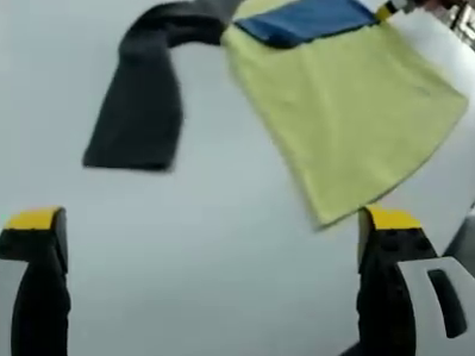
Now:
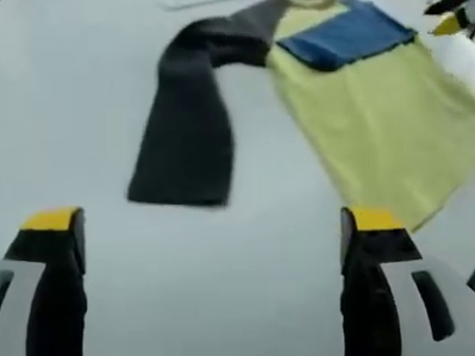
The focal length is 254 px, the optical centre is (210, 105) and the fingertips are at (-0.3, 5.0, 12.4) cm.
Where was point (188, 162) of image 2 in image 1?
[139, 130]
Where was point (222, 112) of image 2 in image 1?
[172, 86]
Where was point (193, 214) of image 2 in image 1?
[140, 178]
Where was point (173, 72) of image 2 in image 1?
[132, 50]
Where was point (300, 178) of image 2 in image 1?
[246, 146]
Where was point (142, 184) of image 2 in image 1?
[96, 151]
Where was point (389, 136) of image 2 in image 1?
[344, 110]
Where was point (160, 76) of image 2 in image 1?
[120, 55]
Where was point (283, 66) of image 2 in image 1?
[237, 43]
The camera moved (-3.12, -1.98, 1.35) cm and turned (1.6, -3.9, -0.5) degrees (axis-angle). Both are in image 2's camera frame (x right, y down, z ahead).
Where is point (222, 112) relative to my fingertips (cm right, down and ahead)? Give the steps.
Match in image 1: (172, 86)
Lens distortion: small
Corrected for the turn = (172, 86) rotated by (-1.6, 3.9, 0.5) degrees = (190, 93)
Shift in x = 190 - 222 = -32 px
Pixels from centre = 190 - 210 = -20 px
Depth = (focal length * move right - pixels from centre * move ahead) / shift = (254 * (-3.12) - (-20) * 1.35) / (-32) = (-792.48 - (-27)) / (-32) = -765.48 / (-32) = 23.9 cm
Right of the camera = (x - centre x) * depth / focal length = (222 - 210) * 23.9 / 254 = 1.1 cm
Down from the camera = (y - centre y) * depth / focal length = (112 - 105) * 23.9 / 254 = 0.7 cm
Offset = (right, down, depth) - fingertips = (1.1, 0.7, 23.9) - (-0.3, 5.0, 12.4) = (1.4, -4.3, 11.5) cm
If I closed now, would that point be between the fingertips? no
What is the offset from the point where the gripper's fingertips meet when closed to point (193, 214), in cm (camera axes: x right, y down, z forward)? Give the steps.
Match in image 1: (140, 178)
Lens distortion: too large to triangulate
Depth by eye ≈ 18.7 cm
Right of the camera ≈ -1.4 cm
Down from the camera ≈ 8.7 cm
Offset = (right, down, depth) - fingertips = (-1.4, 8.7, 18.7) - (-0.3, 5.0, 12.4) = (-1.1, 3.7, 6.3) cm
If I closed now, would that point be between the fingertips? no
